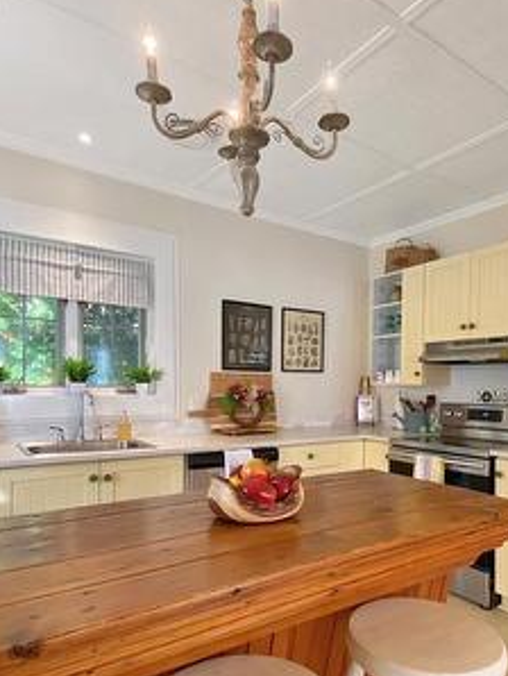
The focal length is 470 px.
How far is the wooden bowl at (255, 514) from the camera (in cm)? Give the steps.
Edges: (207, 500), (304, 501)
Actual span: about 24.6 cm
Apparent span = sqrt((304 - 207)^2 + (501 - 500)^2) = 97 px
Distance = focal length * actual span / apparent span = 470 * 24.6 / 97 = 119.2 cm
